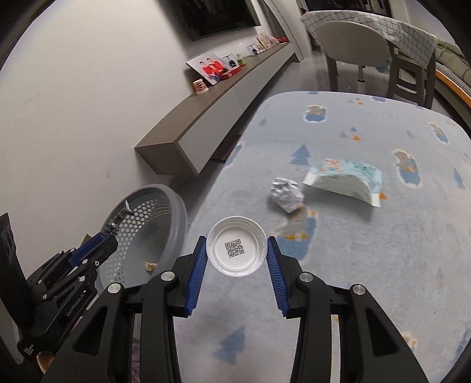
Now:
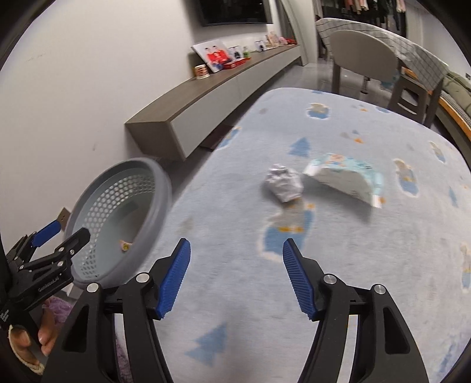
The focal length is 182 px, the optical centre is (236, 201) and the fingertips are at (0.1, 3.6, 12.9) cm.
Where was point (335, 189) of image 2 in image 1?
[336, 193]
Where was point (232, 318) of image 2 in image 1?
[250, 321]
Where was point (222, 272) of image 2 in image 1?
[239, 281]
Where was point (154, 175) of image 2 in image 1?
[169, 198]
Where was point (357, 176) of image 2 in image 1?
[354, 179]
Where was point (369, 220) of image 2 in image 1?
[371, 219]
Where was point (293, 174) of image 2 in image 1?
[293, 186]
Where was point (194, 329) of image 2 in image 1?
[218, 332]
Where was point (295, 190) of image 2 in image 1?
[298, 200]
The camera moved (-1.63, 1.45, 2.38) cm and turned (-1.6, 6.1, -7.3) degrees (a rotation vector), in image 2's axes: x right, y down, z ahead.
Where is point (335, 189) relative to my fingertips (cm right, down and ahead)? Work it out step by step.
Match in image 1: (336, 193)
Lens distortion: large, but it mostly cancels out here
With the camera's turn undone = (336, 193) rotated by (1.6, -6.1, 7.3) degrees = (313, 199)
Shift in x = 313 - 335 = -22 px
Pixels from centre = 313 - 236 = 77 px
Depth = (focal length × move right - pixels from centre × move ahead) / shift = (182 × (-1.63) - 77 × 2.38) / (-22) = (-296.66 - 183.26) / (-22) = -479.92 / (-22) = 21.8 cm
Right of the camera ≈ 13.4 cm
Down from the camera ≈ -1.6 cm
Offset = (right, down, depth) - fingertips = (13.4, -1.6, 21.8) - (0.1, 3.6, 12.9) = (13.3, -5.2, 8.9) cm
Would the fingertips close on that exact spot? no
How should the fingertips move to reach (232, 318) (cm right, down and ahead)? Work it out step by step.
Match in image 1: (250, 321)
Lens distortion: large, but it mostly cancels out here
With the camera's turn undone = (250, 321) rotated by (1.6, -6.1, 7.3) degrees = (216, 314)
Shift in x = 216 - 232 = -16 px
Pixels from centre = 216 - 236 = -20 px
Depth = (focal length × move right - pixels from centre × move ahead) / shift = (182 × (-1.63) - (-20) × 2.38) / (-16) = (-296.66 - (-47.6)) / (-16) = -249.06 / (-16) = 15.6 cm
Right of the camera ≈ -0.4 cm
Down from the camera ≈ 11.9 cm
Offset = (right, down, depth) - fingertips = (-0.4, 11.9, 15.6) - (0.1, 3.6, 12.9) = (-0.5, 8.3, 2.7) cm
Would the fingertips close on that exact spot? no
